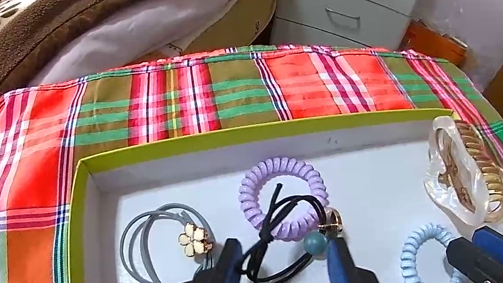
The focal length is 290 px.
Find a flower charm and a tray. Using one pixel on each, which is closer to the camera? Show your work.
Flower charm: pixel (193, 239), depth ≈ 13.2 cm
Tray: pixel (371, 158), depth ≈ 20.1 cm
Compare the depths: 13.2 < 20.1
Answer: flower charm
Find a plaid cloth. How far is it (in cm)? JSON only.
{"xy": [52, 127], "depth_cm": 15.9}
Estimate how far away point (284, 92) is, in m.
0.218
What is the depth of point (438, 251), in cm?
16.7
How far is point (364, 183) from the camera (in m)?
0.187
